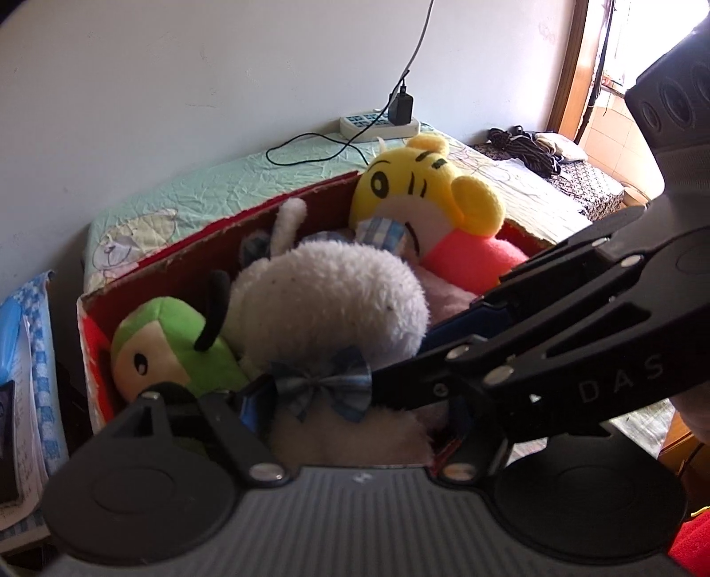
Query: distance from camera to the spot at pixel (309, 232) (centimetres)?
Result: Roughly 25.2 cm.
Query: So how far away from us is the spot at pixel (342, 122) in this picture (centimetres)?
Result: Roughly 64.5 cm.
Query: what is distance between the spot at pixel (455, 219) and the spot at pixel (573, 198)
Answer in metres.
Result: Roughly 0.873 m.
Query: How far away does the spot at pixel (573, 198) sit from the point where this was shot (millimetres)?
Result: Roughly 827 mm.
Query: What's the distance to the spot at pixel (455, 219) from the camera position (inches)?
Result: Roughly 8.4 in.
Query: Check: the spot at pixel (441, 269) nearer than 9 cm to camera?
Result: Nope.
